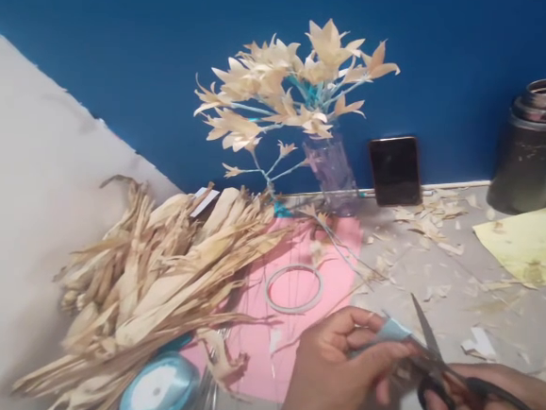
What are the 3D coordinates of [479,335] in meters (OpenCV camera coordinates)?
(0.235, 0.196, 0.327)

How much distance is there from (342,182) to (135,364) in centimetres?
41.6

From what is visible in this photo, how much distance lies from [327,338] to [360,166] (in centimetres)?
33.0

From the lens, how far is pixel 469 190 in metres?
0.48

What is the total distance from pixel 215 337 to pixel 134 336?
3.79 inches

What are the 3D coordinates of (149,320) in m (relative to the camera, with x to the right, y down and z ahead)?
(-0.141, 0.178, 0.398)

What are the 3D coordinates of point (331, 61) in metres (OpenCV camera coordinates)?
(0.054, -0.176, 0.254)

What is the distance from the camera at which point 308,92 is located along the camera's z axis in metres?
0.31

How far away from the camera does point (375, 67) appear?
289 mm

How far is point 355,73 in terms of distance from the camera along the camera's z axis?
1.058ft

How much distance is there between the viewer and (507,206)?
1.374 ft

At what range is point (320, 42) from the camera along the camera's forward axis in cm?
24.4

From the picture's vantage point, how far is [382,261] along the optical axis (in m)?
0.44

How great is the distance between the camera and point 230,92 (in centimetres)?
34.1

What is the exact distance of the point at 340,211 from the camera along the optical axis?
1.768ft

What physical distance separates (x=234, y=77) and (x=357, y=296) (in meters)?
0.39
